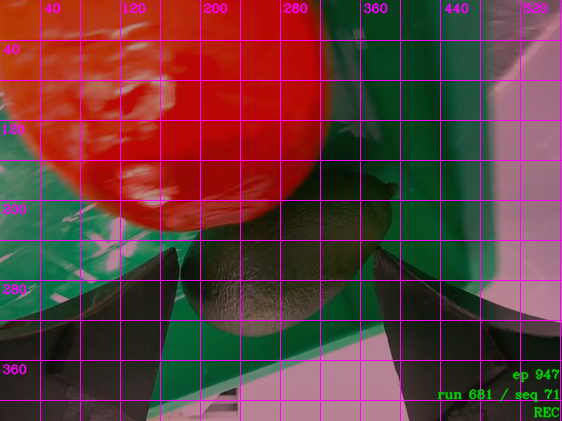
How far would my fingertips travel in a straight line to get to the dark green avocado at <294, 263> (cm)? The gap is 2.5 centimetres.
